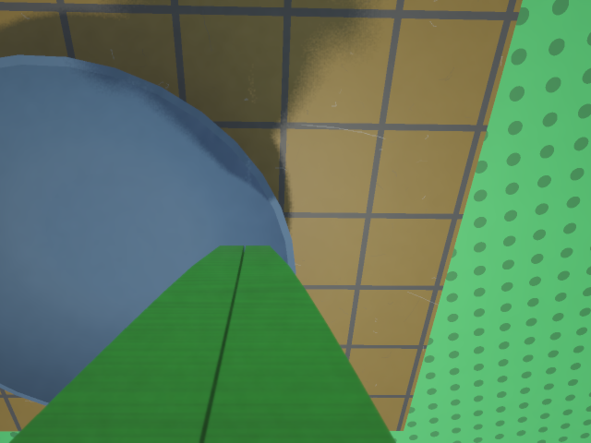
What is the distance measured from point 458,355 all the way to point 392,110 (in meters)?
0.17

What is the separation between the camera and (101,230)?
0.18 meters

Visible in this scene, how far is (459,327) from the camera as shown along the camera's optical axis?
0.24 m

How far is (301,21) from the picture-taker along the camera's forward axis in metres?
0.15

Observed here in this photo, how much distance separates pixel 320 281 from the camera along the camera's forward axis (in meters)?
0.21

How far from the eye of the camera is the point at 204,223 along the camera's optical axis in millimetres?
186

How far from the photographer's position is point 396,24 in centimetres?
15.8

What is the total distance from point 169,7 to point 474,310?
9.24 inches

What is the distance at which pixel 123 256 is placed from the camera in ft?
0.63

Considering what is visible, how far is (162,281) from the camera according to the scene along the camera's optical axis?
20.0cm

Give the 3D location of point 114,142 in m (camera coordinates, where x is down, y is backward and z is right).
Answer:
(-0.037, -0.162, -0.085)

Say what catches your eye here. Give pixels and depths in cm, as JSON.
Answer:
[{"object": "bowl", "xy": [53, 210], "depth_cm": 17.7}]

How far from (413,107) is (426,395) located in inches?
8.03

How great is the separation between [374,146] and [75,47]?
0.468ft

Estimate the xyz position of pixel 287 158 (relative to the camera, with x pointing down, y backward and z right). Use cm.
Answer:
(-3.2, -17.9, -0.4)
